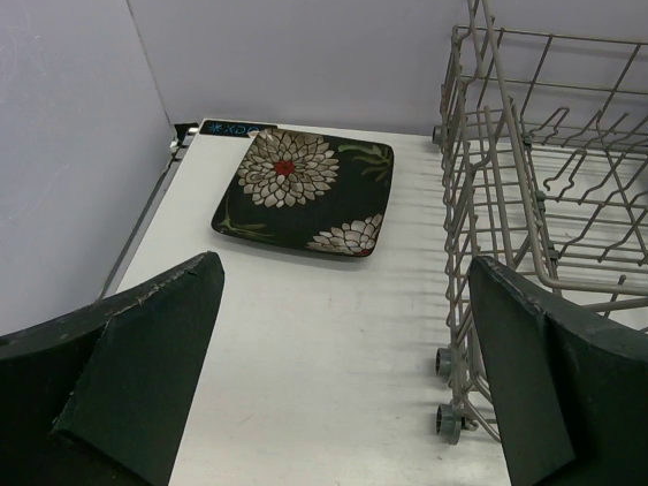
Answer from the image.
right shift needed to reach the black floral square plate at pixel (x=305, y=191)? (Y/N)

N.

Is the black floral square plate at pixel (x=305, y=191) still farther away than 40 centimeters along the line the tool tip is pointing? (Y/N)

N.

